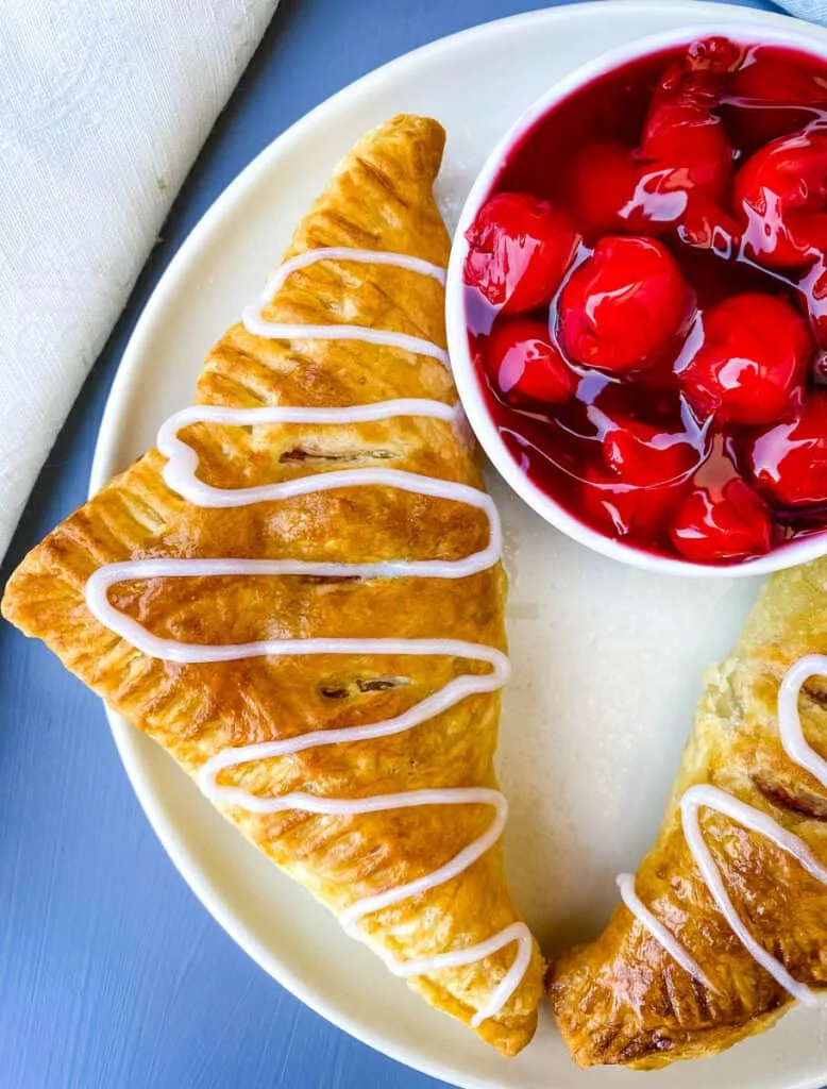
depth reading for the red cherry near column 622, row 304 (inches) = 10
